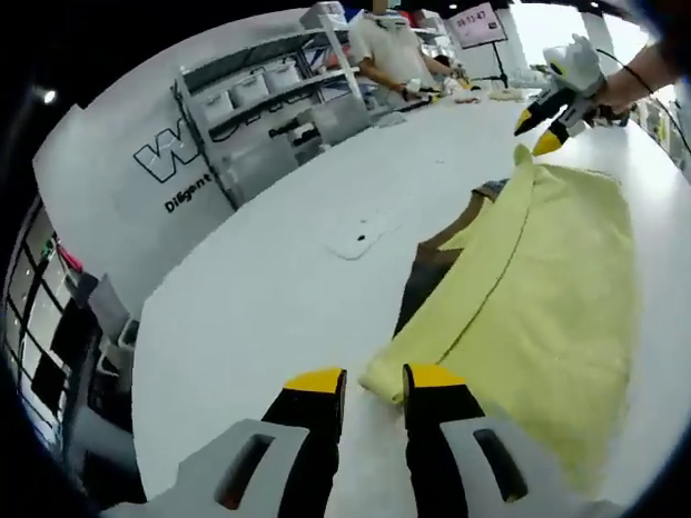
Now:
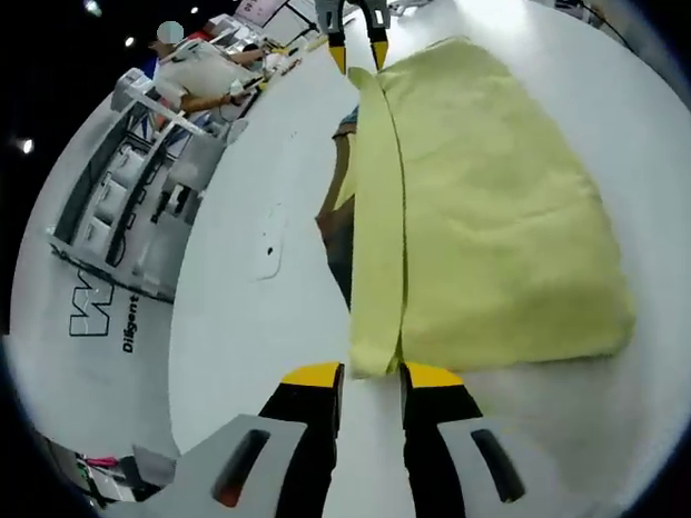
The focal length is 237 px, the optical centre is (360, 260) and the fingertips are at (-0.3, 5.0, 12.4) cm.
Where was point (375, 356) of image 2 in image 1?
[391, 380]
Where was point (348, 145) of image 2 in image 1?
[481, 206]
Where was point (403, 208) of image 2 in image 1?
[491, 288]
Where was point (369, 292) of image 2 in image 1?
[421, 334]
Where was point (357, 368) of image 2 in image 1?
[371, 380]
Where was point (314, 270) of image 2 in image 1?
[389, 281]
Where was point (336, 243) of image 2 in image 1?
[423, 275]
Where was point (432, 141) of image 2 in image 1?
[546, 251]
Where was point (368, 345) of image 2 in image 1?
[388, 369]
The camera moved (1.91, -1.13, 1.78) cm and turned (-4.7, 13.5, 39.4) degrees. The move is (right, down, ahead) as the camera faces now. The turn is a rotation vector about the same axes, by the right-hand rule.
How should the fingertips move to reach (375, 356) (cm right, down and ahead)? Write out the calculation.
Match in image 1: (391, 380)
Lens distortion: small
With the camera's turn undone = (391, 380) rotated by (4.7, -13.5, -39.4) degrees = (397, 328)
Shift in y = 328 - 356 = -28 px
Pixels from centre = 328 - 260 = 68 px
Depth = (focal length × move down - pixels from centre × move ahead) / shift = (237 × (-1.13) - 68 × 1.78) / (-28) = (-267.81 - 121.04) / (-28) = -388.85 / (-28) = 13.9 cm
Right of the camera ≈ 0.9 cm
Down from the camera ≈ 6.0 cm
Offset = (right, down, depth) - fingertips = (0.9, 6.0, 13.9) - (-0.3, 5.0, 12.4) = (1.2, 1.0, 1.5) cm
Is that point where the fingertips would close? maybe
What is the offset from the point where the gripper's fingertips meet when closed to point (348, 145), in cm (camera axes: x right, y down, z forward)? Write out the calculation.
Match in image 1: (481, 206)
Lens distortion: too large to triangulate
Depth by eye ≈ 23.5 cm
Right of the camera ≈ -1.3 cm
Down from the camera ≈ -12.5 cm
Offset = (right, down, depth) - fingertips = (-1.3, -12.5, 23.5) - (-0.3, 5.0, 12.4) = (-1.0, -17.5, 11.1) cm
Is that point where the fingertips would close? no
